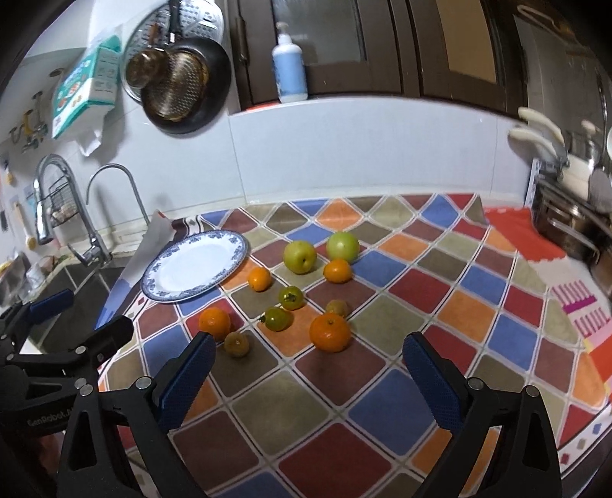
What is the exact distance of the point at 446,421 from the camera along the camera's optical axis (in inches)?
2.34

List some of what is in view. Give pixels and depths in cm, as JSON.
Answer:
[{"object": "blue-rimmed white plate", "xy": [194, 264], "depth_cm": 40.4}]

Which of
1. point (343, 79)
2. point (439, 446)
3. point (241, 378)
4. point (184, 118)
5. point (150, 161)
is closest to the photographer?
point (439, 446)

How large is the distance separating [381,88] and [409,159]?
176mm

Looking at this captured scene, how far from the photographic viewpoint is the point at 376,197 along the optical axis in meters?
0.449

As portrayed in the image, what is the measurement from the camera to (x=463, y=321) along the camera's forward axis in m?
0.237

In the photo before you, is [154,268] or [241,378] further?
[154,268]

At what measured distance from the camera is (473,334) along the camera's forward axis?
219mm

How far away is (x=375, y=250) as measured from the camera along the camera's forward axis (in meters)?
0.378

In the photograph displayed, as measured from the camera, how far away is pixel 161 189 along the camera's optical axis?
491mm

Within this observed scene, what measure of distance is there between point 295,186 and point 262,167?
8.1cm

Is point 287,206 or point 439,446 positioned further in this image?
point 287,206

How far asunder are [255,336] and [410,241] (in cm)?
29.9

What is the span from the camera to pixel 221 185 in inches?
19.13

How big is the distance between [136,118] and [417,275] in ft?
2.251

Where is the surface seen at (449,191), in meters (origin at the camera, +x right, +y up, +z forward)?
(0.310, 0.159, 0.439)

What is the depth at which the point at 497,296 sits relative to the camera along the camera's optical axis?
0.835 feet

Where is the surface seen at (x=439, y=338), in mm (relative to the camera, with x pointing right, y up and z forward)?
(146, -83, 227)
